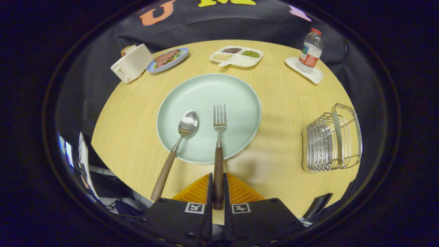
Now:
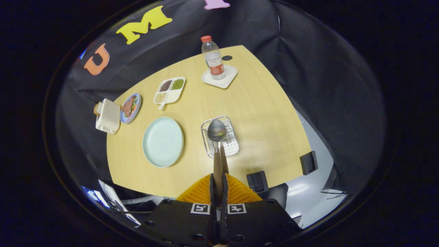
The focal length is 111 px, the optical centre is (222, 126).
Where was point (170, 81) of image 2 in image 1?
[238, 49]
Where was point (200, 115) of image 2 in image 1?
[286, 97]
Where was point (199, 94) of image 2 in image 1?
[283, 74]
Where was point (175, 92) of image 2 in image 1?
[246, 59]
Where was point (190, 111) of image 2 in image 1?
[270, 86]
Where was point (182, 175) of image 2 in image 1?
hidden
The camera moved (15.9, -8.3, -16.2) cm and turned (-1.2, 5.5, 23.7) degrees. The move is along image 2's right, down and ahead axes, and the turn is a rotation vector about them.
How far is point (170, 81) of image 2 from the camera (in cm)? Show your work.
Same point in image 1: (238, 49)
Lens distortion: too large to triangulate
Depth ≈ 47.1 cm
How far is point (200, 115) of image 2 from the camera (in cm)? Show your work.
Same point in image 1: (286, 97)
Lens distortion: too large to triangulate
Depth ≈ 38.7 cm
